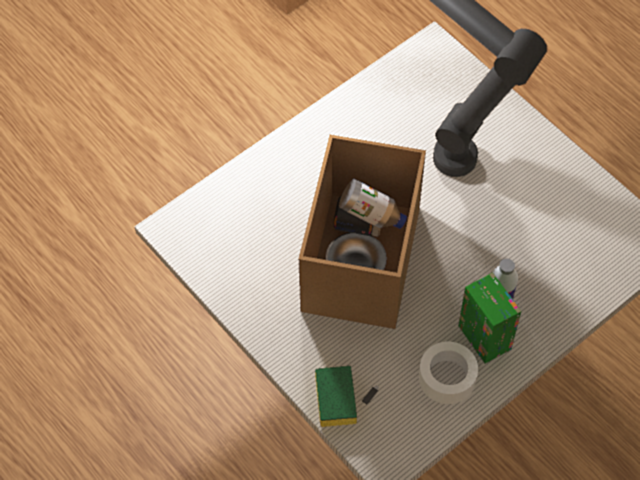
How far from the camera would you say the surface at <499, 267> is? 2.66 m
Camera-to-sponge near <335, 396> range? 2.64 m
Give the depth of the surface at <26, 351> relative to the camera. 3.47 m
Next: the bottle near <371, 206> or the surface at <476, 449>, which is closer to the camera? the bottle near <371, 206>
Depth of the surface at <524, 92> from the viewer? 3.89 m
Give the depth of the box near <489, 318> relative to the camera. 2.58 m
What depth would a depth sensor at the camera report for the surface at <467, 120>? 2.78 m
